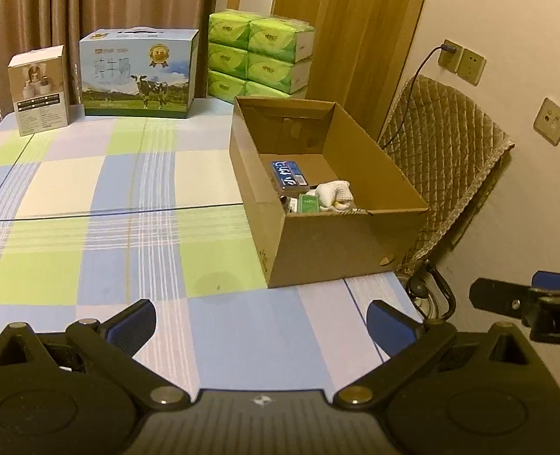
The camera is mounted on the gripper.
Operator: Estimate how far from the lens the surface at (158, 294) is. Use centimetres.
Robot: 38.0
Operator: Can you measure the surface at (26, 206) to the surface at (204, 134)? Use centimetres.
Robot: 40.7
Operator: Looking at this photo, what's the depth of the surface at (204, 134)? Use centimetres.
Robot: 68.3
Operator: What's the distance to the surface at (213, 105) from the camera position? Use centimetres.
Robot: 79.7
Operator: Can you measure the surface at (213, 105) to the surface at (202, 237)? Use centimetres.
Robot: 47.5
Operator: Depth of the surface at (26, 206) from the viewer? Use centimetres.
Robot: 42.8
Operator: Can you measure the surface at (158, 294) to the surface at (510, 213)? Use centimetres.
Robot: 82.6
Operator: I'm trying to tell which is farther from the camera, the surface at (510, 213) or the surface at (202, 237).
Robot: surface at (510, 213)
